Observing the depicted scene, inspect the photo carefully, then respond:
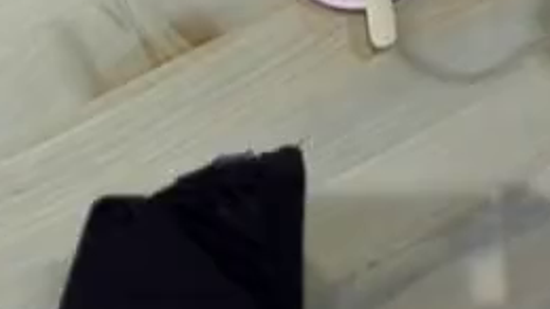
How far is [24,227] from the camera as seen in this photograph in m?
0.389

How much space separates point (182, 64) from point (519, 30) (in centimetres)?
17.7

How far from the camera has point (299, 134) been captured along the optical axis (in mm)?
393

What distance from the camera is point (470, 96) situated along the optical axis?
0.395 meters

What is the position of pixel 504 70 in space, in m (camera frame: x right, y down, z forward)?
(0.120, -0.044, 0.397)

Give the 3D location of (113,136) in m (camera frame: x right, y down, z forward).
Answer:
(-0.082, -0.009, 0.394)

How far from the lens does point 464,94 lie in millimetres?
395

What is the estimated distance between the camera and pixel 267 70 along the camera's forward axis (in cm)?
39.8

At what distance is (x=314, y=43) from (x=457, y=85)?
0.256 feet

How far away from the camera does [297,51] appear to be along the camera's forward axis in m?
0.399

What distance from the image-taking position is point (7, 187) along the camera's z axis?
39.2 cm

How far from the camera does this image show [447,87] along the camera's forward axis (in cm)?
39.6

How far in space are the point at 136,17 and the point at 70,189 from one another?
0.308ft

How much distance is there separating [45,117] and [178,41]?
7.8 centimetres

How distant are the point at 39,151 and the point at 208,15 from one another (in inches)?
4.33

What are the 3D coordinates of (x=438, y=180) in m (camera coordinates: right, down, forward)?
(0.084, 0.013, 0.390)

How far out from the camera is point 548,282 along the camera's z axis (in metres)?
0.383

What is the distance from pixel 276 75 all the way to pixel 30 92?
12.5 centimetres
